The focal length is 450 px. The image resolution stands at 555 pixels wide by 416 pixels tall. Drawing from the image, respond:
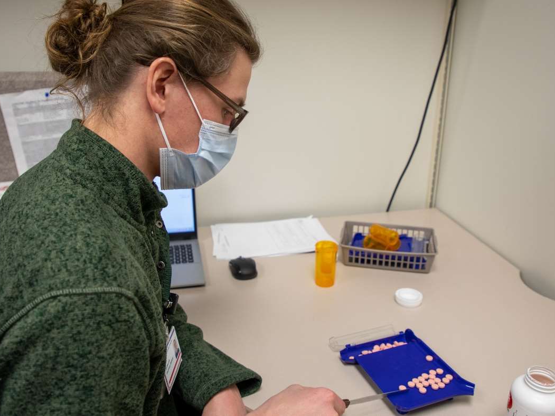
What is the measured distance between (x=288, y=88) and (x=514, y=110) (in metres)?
0.66

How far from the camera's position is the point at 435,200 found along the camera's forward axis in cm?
170

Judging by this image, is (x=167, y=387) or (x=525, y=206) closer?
(x=167, y=387)

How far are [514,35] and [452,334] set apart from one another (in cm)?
82

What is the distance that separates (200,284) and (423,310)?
1.80 ft

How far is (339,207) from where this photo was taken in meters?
1.66

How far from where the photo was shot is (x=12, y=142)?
130 centimetres

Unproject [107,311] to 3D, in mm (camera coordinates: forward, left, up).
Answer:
(479, 184, -112)

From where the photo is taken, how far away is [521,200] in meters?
1.24

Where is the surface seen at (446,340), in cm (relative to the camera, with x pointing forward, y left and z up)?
(95, -36, -28)

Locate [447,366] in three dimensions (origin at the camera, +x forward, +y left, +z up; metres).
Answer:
(0.84, -0.32, -0.30)

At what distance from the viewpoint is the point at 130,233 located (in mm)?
619

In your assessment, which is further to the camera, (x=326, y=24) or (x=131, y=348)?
(x=326, y=24)

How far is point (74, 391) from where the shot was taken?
463mm

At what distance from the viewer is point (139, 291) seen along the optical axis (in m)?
0.52

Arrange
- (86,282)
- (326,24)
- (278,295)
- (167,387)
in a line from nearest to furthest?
(86,282) → (167,387) → (278,295) → (326,24)

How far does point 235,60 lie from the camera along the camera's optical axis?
0.73 meters

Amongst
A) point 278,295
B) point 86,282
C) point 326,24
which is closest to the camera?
point 86,282

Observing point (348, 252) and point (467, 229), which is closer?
point (348, 252)

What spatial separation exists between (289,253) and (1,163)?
0.90 m

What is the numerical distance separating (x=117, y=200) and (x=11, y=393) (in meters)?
0.26

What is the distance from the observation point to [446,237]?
4.69 feet

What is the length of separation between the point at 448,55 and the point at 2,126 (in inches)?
55.9
